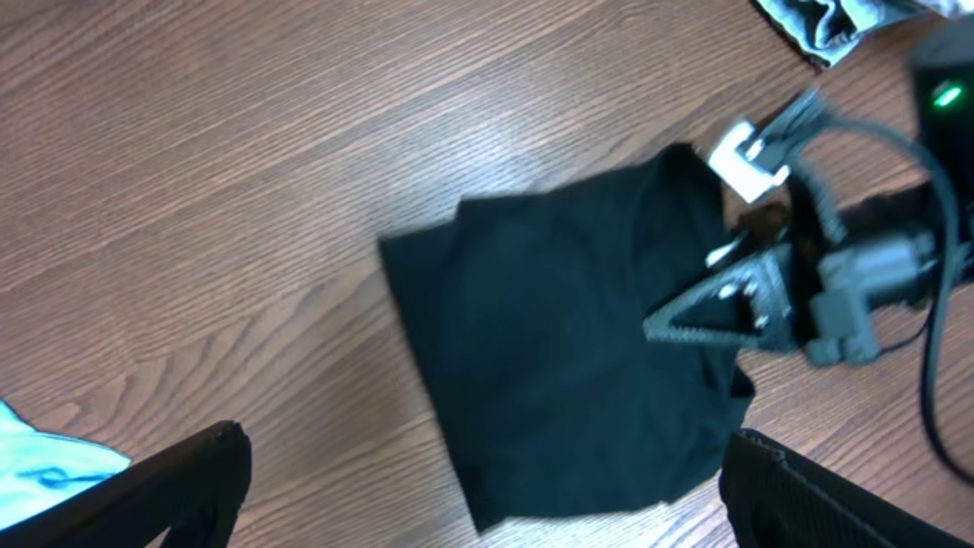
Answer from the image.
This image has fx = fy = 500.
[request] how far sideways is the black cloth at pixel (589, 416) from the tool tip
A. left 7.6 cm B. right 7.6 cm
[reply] B.
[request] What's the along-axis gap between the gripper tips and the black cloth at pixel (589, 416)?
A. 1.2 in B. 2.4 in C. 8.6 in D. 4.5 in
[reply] C.
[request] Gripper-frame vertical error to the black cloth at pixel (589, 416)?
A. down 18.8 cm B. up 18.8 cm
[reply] A.
